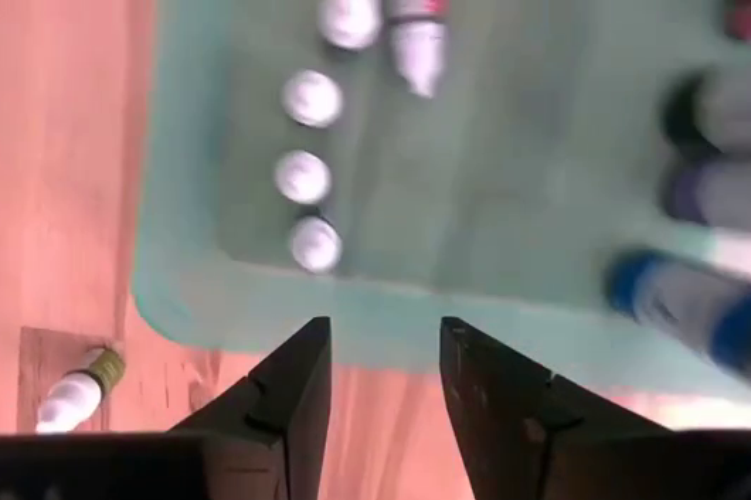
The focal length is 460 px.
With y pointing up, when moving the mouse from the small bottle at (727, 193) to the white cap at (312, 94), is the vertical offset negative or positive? positive
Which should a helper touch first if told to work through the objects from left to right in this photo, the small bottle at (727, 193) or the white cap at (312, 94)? the white cap
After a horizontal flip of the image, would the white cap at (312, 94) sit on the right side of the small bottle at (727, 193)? yes
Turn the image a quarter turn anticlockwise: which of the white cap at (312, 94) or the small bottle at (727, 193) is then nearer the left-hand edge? the white cap
